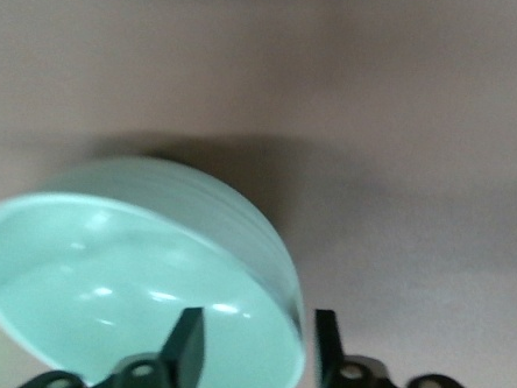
> Which direction, left or right, aligns the end effector with the small round pale mint-green bowl near (86, 265)? Tell me briefly.
Should be left.
> How far in front of the tool tip does the small round pale mint-green bowl near (86, 265) sit along the tool axis, ignoring sideways offset? Tell me briefly.
About 50 millimetres along the axis.
